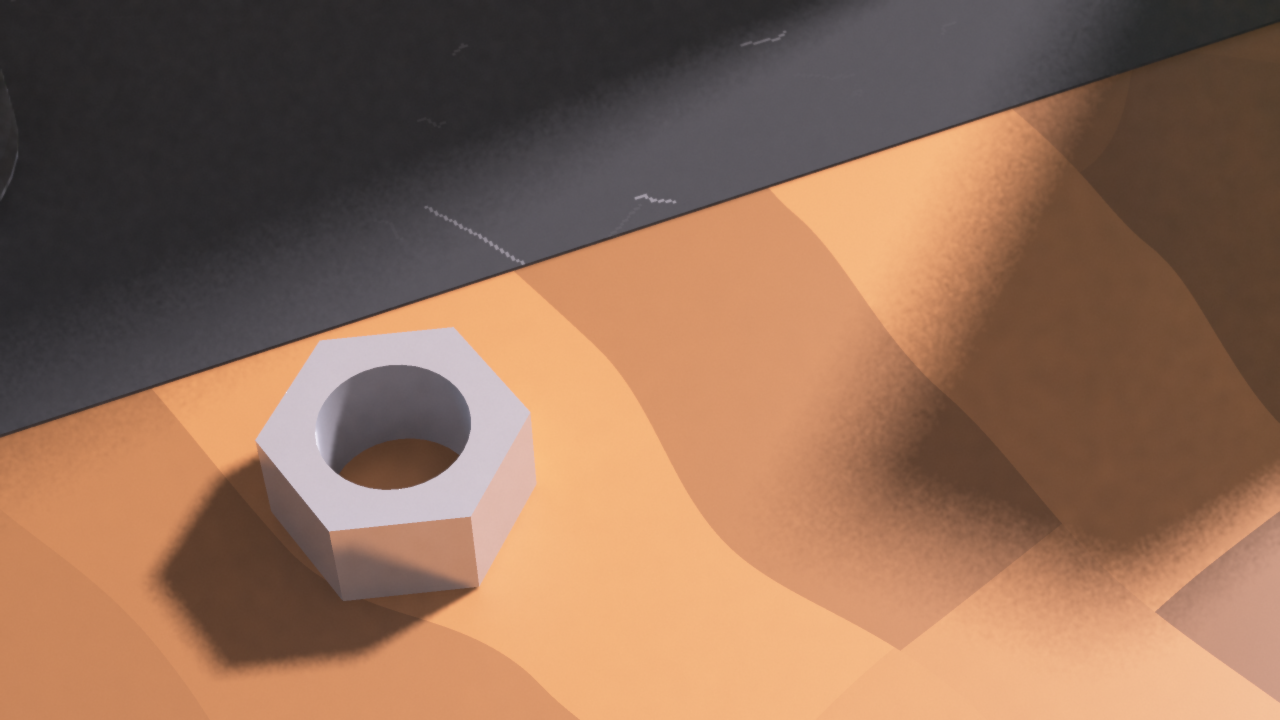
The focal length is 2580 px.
Operator: What is the direct line distance between the spot at pixel (x=437, y=401) and the nut @ (x=379, y=408) (cm)?
Robot: 0.9 centimeters
Operator: Give me the depth of the nut @ (x=379, y=408). Report lengths in cm.
Robot: 35.9 centimeters
Operator: How far is the spot at pixel (x=379, y=341) away from the spot at pixel (x=1237, y=615) (cm)?
Robot: 12.2 centimeters
Operator: Is the spot at pixel (x=446, y=547) nearer than 20 centimeters to the camera or not?
Robot: no
Operator: Check whether the distance from the camera to the spot at pixel (x=379, y=341) is below 20 centimeters.
Robot: no
Operator: How far does the spot at pixel (x=902, y=401) lie from the point of view of this shot (cm)?
Robot: 36.8 centimeters
